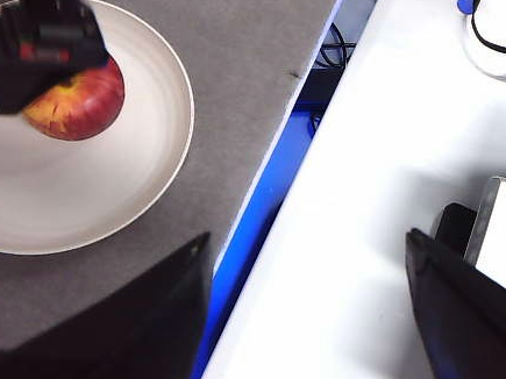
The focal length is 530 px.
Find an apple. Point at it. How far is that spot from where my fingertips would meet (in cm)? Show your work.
Where the fingertips would meet: pixel (309, 248), depth ≈ 13.3 cm
Apple: pixel (80, 106), depth ≈ 36.3 cm
Forward = object depth - fingertip depth = 36.3 - 13.3 = 23.0 cm
Right of the fingertips ≈ -15.7 cm
Down from the fingertips ≈ -5.1 cm
Distance = sqrt(forward^2 + right^2 + down^2) = sqrt(23.0^2 + (-15.7)^2 + (-5.1)^2) = 28.3 cm
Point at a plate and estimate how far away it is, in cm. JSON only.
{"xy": [15, 190], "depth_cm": 37.8}
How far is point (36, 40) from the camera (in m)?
0.306
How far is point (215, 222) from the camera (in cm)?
40.1
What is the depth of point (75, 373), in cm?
6.9
